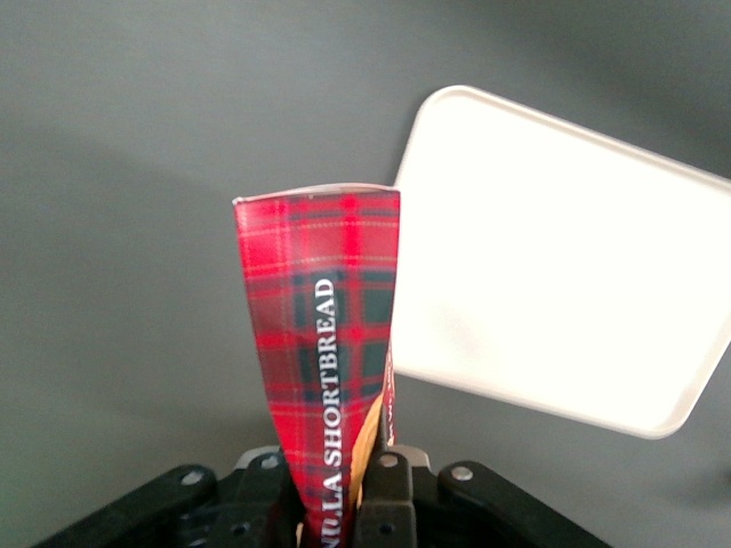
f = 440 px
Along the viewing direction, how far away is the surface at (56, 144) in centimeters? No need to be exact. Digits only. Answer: 37
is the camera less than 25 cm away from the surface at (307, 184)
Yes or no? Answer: No.
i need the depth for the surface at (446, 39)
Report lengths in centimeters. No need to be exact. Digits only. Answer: 37
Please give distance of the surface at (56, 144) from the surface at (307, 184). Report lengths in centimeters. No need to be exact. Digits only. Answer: 21
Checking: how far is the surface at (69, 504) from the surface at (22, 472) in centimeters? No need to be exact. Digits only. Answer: 6
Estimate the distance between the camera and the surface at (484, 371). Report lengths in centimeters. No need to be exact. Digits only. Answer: 45
